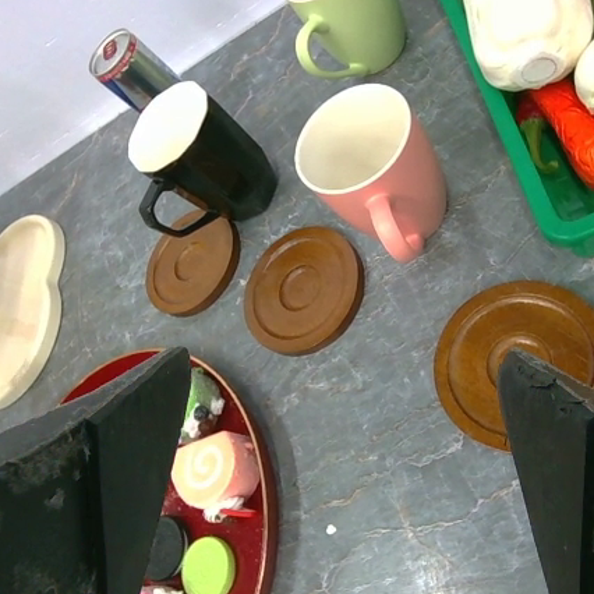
To reach the red tray near (250, 537), does the pink mug need to go left or right, judging by the image?
A) right B) left
Answer: B
Which way must the red tray near (250, 537) move to reach the brown coaster near (536, 317), left or right?
A) right B) left
Answer: A
Would a finger opening of 1.5 inches be wide enough for the pink mug?
A) No B) Yes
Answer: A
Determine whether the brown coaster near (536, 317) is down or up from the pink mug in the image.
A) down B) up
Answer: A
Taking the red tray near (250, 537) as the starting point, is the brown coaster near (536, 317) up or down in the frame?
A) up B) down
Answer: A
